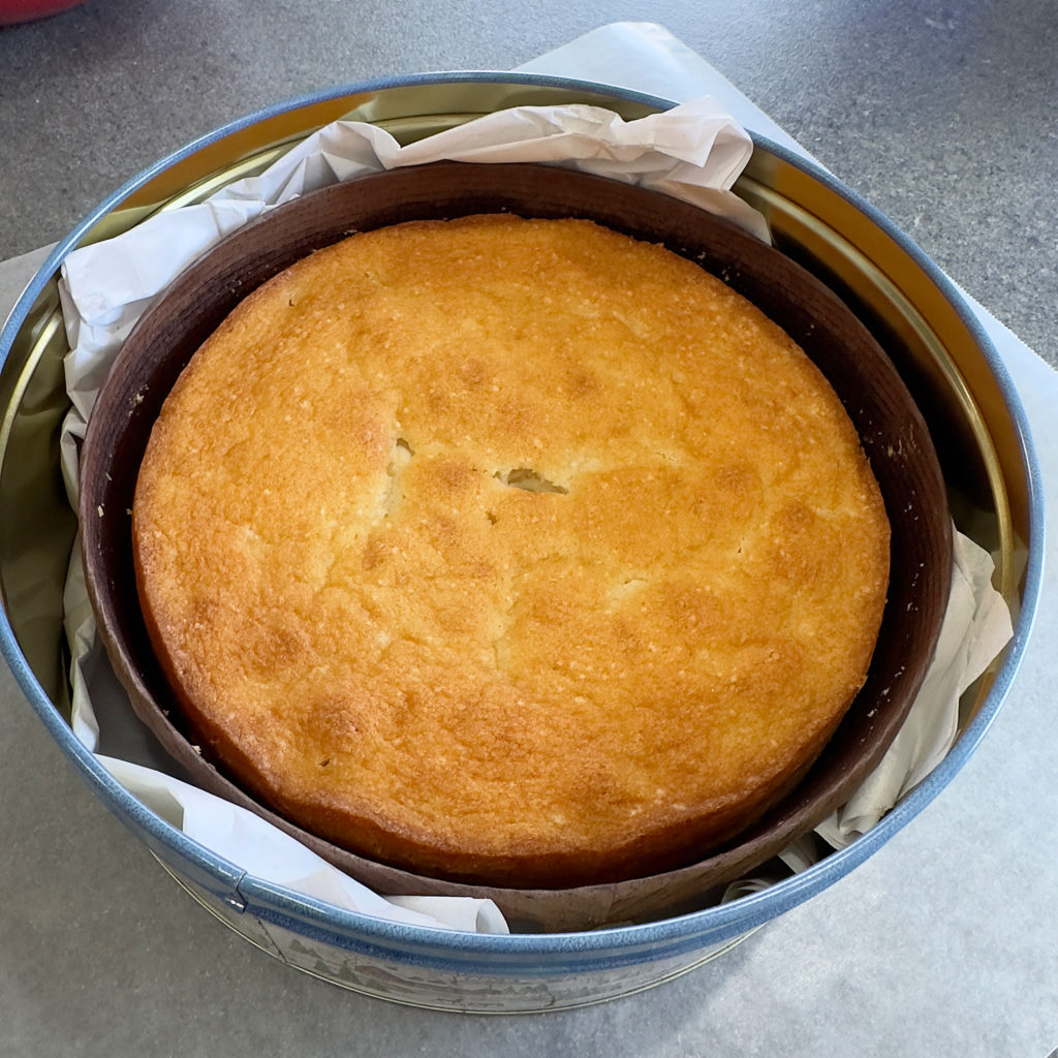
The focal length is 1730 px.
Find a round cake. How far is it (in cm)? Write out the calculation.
Pixel: (508, 554)
Opposite edges: (137, 485), (878, 617)
Size in pixels = sqrt((878 - 137)^2 + (617 - 485)^2) = 753 px
True size ≈ 18.0 cm
Depth = focal length * true size / size in pixels = 1730 * 18.0 / 753 = 41.4 cm
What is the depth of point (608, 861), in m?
0.379
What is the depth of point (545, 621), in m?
0.406
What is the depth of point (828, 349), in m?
0.450
